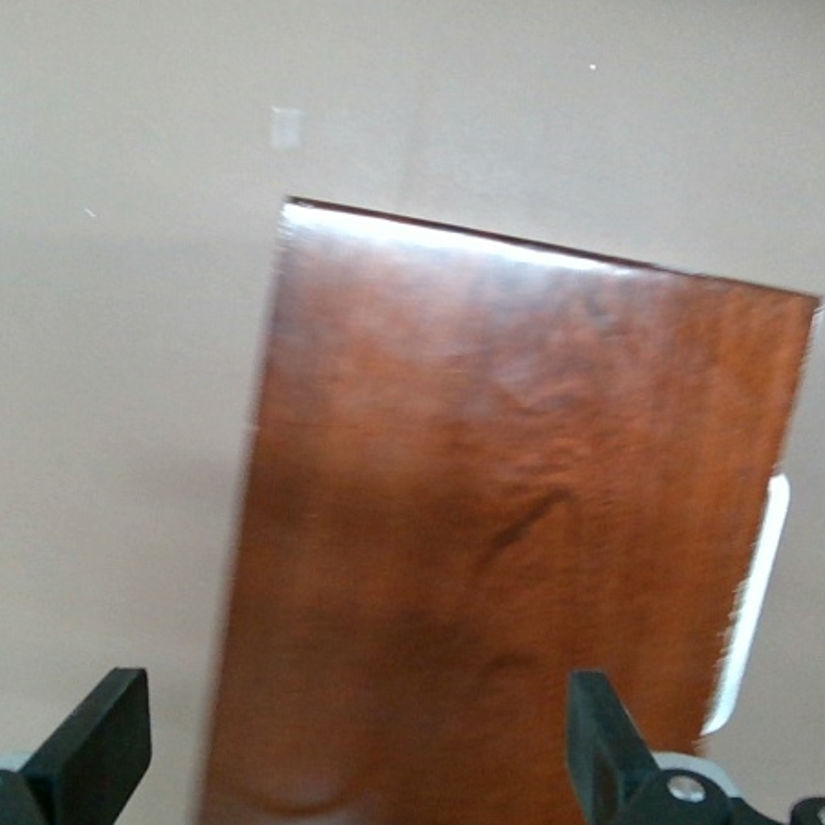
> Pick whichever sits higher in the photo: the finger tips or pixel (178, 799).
The finger tips.
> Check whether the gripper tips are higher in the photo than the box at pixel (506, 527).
No.
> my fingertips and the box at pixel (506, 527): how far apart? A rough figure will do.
20 centimeters.
